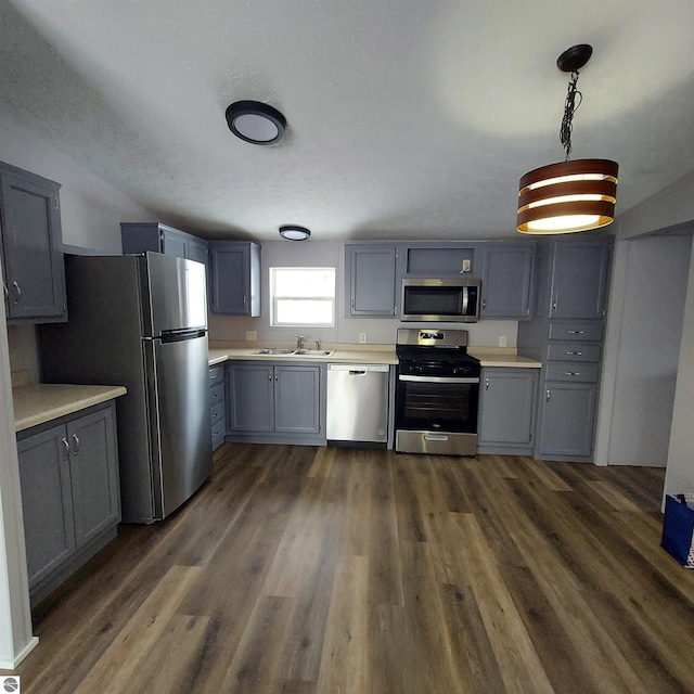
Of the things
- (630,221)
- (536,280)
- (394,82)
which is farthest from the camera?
(536,280)

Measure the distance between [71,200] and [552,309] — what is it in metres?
3.94

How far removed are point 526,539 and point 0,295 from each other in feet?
9.36

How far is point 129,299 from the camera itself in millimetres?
2066

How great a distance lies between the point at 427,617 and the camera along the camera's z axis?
1580mm

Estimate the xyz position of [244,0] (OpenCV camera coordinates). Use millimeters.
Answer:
(-408, -1379, 1393)

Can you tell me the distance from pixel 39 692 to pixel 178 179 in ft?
9.46

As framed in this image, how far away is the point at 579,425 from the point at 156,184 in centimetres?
420

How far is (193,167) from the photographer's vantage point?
2.49m

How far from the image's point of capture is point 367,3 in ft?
4.55

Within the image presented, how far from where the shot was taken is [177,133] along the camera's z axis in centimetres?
216

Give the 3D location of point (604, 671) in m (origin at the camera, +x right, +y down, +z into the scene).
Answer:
(1.00, 1.25, 1.35)

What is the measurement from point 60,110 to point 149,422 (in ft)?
6.20

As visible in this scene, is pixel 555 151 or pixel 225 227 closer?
pixel 555 151

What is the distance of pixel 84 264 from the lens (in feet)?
6.76

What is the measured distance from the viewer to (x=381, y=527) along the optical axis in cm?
223

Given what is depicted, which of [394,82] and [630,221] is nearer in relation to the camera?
[394,82]

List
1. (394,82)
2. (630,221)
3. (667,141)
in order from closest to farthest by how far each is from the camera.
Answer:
1. (394,82)
2. (667,141)
3. (630,221)

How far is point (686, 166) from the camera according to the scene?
2287mm

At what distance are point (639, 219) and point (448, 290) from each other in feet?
5.18

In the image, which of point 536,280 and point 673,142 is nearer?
point 673,142

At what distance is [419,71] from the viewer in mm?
1672

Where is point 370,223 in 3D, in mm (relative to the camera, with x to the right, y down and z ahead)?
(221, -1166, 3314)
